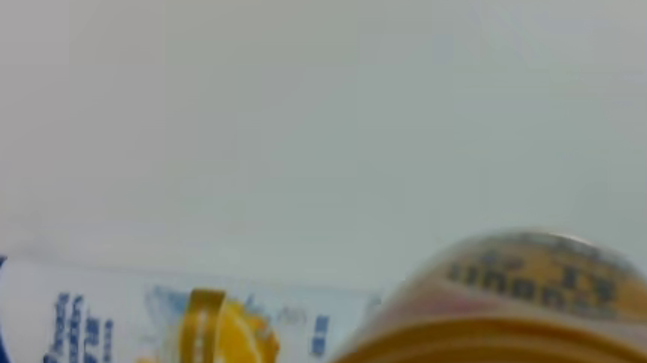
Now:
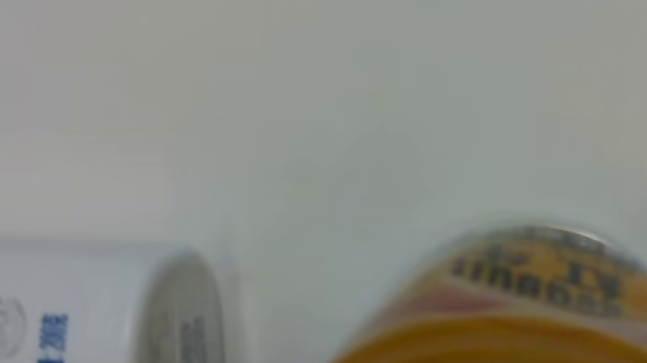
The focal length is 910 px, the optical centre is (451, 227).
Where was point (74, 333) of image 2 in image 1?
[330, 320]
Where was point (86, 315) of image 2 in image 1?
[336, 313]
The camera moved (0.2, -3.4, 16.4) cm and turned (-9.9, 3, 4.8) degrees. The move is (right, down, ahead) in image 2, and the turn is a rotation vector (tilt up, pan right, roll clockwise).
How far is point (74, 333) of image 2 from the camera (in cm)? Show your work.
Match in image 1: (330, 320)
Lens distortion: small
Without the rotation = (330, 320) rotated by (9.9, -3, -4.8) degrees = (283, 174)
Disparity in x = 283 - 74 = 209 px
Pixels from centre = 283 - 451 = -168 px
Depth = (focal length * move right - pixels from centre * move ahead) / disparity = (910 * 0.2 - (-168) * 16.4) / 209 = (182 - (-2755.2)) / 209 = 2937.2 / 209 = 14.1 cm
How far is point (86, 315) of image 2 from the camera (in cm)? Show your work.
Match in image 1: (336, 313)
Lens distortion: small
Without the rotation = (336, 313) rotated by (9.9, -3, -4.8) degrees = (289, 167)
Disparity in x = 289 - 86 = 203 px
Pixels from centre = 289 - 451 = -162 px
Depth = (focal length * move right - pixels from centre * move ahead) / disparity = (910 * 0.2 - (-162) * 16.4) / 203 = (182 - (-2656.8)) / 203 = 2838.8 / 203 = 14.0 cm
